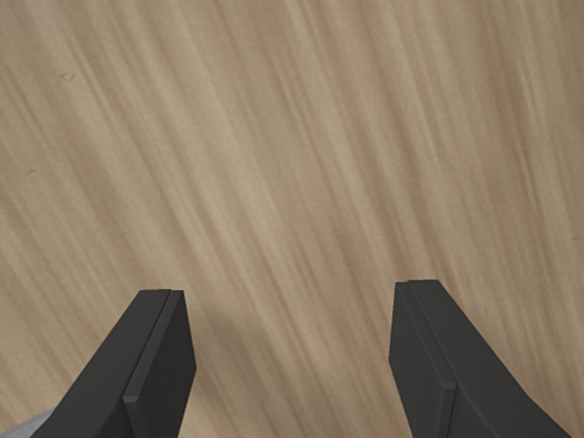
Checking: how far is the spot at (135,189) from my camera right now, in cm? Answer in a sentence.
The spot at (135,189) appears at a camera distance of 7.3 centimeters.
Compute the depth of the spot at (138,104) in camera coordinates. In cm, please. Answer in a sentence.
The z-distance from the camera to the spot at (138,104) is 7.0 centimeters.
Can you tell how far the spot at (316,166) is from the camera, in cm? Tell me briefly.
The depth of the spot at (316,166) is 7.4 centimeters.
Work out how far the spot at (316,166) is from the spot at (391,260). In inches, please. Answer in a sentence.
In the real scene, the spot at (316,166) and the spot at (391,260) are separated by 0.9 inches, point to point.
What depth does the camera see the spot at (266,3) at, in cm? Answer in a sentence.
In camera coordinates, the spot at (266,3) has a depth of 6.8 centimeters.
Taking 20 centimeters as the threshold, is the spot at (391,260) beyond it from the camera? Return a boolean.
false
